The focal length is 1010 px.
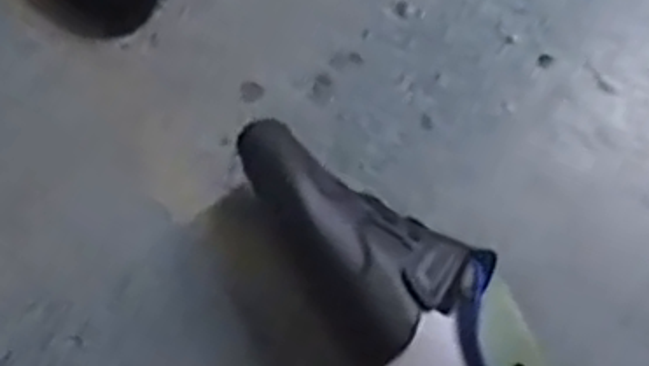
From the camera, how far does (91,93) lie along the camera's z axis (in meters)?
0.612

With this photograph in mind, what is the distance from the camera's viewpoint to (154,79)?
611 mm

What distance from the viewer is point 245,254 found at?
0.569 meters

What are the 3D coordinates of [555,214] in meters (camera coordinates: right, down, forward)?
(0.127, 0.017, 0.548)

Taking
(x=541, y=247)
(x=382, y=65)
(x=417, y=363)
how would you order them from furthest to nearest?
(x=382, y=65) > (x=541, y=247) > (x=417, y=363)

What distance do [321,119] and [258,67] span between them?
55 mm

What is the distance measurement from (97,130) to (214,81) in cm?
7.3

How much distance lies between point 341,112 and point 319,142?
21 millimetres

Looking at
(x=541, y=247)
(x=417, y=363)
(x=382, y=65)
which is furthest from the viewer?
(x=382, y=65)

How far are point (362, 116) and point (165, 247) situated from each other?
0.438 ft

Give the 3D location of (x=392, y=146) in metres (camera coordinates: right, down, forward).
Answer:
(0.039, -0.021, 0.577)

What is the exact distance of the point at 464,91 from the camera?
590mm

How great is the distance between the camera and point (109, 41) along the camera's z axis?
2.057ft

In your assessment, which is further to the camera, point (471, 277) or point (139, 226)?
point (139, 226)

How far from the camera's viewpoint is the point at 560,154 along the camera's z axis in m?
0.567

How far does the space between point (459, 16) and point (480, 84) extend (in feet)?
0.159

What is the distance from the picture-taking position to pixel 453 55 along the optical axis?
23.72 inches

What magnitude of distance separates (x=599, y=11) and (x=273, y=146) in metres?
0.228

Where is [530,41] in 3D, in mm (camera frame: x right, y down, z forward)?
(123, -85, 598)

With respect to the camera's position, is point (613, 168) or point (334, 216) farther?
point (613, 168)

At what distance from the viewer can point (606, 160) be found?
563 millimetres

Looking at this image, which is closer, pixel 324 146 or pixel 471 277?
pixel 471 277

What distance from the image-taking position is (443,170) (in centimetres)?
57.0
